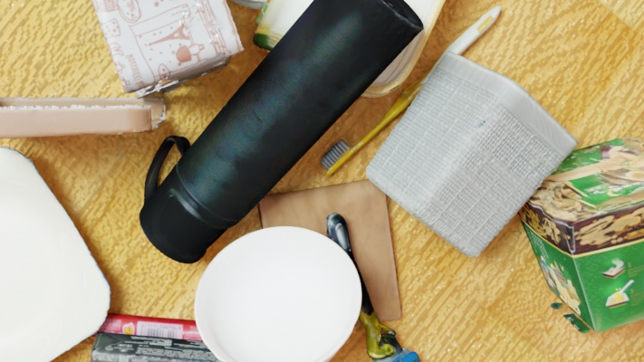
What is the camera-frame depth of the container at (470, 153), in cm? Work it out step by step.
Opposite edges: (517, 83), (410, 215)
Real size across the view ≈ 12.5 cm
Size in pixels = sqrt((517 - 410)^2 + (215 - 83)^2) = 170 px
Focal length ≈ 830 px
Depth = focal length * real size / size in pixels = 830 * 12.5 / 170 = 61.0 cm
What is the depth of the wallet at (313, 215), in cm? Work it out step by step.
Opposite edges: (261, 225), (390, 225)
Real size across the view ≈ 10.1 cm
Size in pixels = 390 - 261 = 129 px
Depth = focal length * real size / size in pixels = 830 * 10.1 / 129 = 65.0 cm
